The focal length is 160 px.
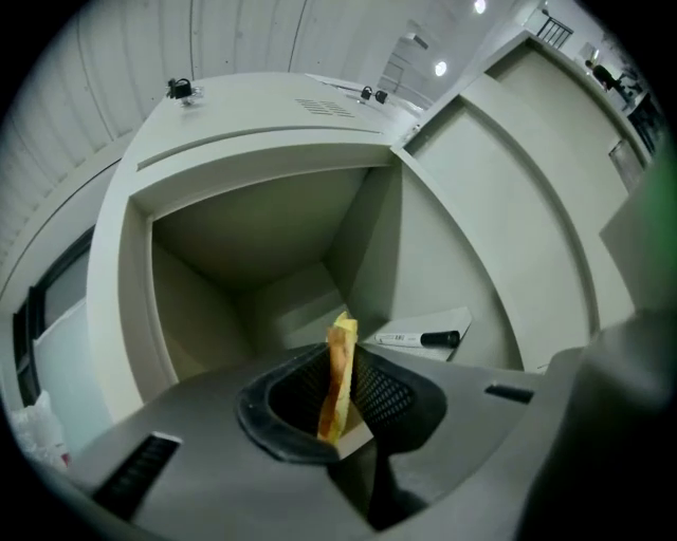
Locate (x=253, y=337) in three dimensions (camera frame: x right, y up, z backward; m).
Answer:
(-0.233, -0.188, -0.391)

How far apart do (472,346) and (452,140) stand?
0.26 m

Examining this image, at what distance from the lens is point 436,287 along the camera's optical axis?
0.20 m

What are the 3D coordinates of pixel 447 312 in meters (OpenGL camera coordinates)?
(0.152, -0.059, -0.192)

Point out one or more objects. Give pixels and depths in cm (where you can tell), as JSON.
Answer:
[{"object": "packet", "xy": [339, 375]}, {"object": "black marker", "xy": [418, 339], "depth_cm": 14.9}]

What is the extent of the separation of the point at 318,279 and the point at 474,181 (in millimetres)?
450

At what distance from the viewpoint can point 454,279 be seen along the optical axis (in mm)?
173

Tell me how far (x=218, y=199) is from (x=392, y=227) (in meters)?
0.22

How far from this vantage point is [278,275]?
42.7 cm

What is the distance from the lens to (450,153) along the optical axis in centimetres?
12.5

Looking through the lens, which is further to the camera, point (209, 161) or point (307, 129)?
point (307, 129)

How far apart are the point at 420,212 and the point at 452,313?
137 millimetres

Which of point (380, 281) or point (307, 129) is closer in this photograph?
point (307, 129)

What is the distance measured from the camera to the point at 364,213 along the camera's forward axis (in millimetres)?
271

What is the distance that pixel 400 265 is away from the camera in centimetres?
24.8

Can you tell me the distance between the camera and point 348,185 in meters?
0.23

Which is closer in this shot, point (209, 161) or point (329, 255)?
point (209, 161)

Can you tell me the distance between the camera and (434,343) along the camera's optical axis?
0.421ft
